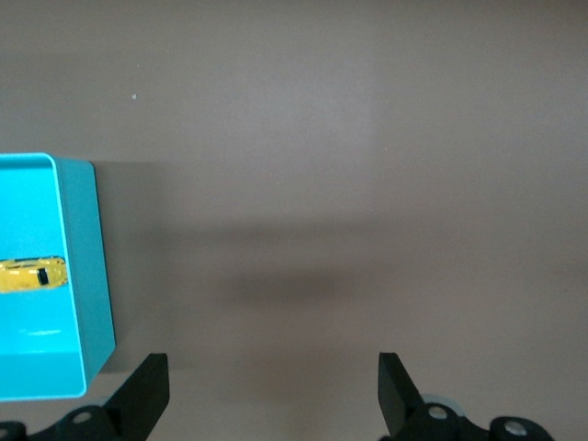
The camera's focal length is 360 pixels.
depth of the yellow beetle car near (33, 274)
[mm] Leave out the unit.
499

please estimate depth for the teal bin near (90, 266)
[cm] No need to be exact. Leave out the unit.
49

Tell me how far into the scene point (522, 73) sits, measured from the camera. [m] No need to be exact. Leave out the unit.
0.50

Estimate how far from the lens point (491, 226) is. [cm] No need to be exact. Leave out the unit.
55

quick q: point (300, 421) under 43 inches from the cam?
yes

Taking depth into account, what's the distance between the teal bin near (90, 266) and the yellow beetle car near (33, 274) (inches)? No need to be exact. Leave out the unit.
3

